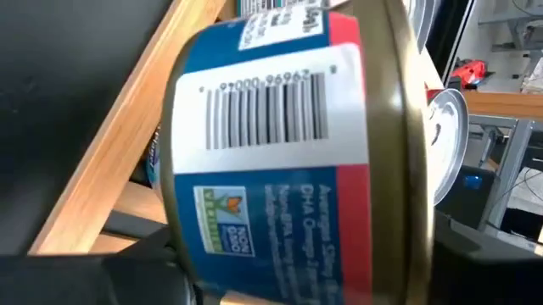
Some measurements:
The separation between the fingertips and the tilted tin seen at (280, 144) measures 6 cm.
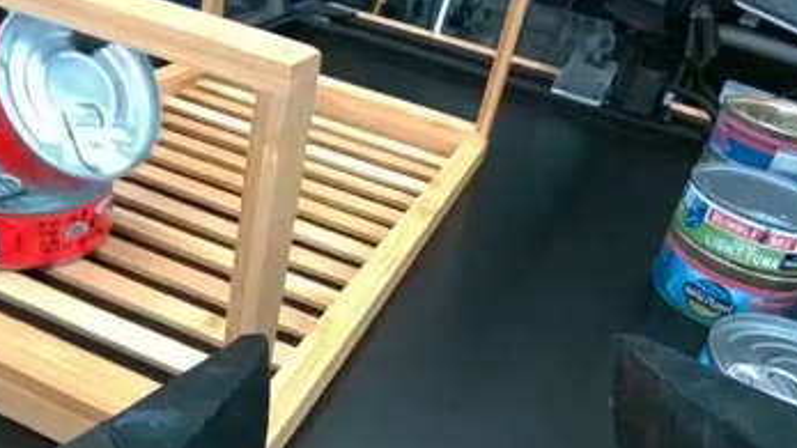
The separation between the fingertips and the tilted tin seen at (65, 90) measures 27 cm.
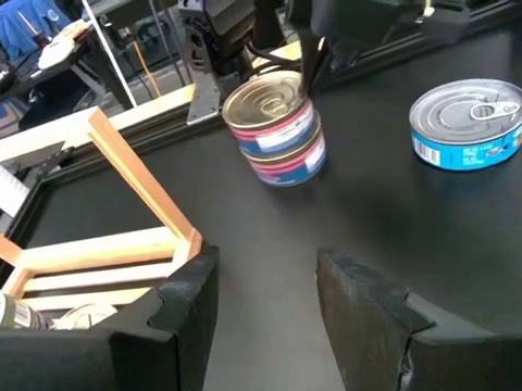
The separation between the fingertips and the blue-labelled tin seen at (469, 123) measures 26 cm.
